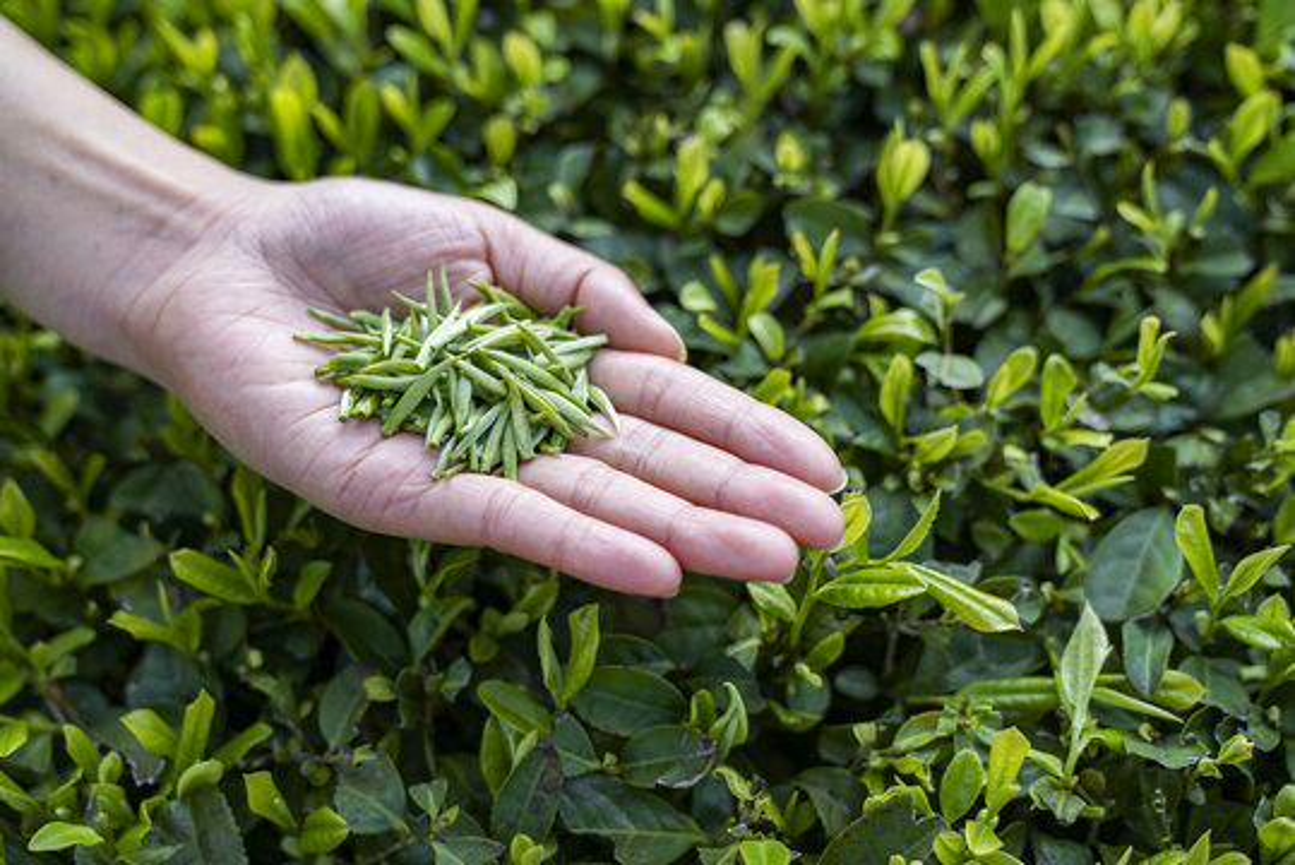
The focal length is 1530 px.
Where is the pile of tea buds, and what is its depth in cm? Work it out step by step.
Location: (467, 376)
Edges: (296, 337), (611, 404)
Size in the image = √((611 − 296)² + (404 − 337)²) = 322 px
Actual size ≈ 8.4 cm
Depth = focal length × actual size ÷ size in the image = 1530 × 8.4 ÷ 322 = 39.9 cm
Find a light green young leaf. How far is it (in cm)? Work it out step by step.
Location: (1082, 666)
Edges: (1072, 722), (1091, 609)
Size in the image = √((1091 − 1072)² + (722 − 609)²) = 115 px
Actual size ≈ 2.8 cm
Depth = focal length × actual size ÷ size in the image = 1530 × 2.8 ÷ 115 = 37.3 cm
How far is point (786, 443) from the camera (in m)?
0.38
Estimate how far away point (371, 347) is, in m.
0.41
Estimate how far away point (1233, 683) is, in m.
0.38
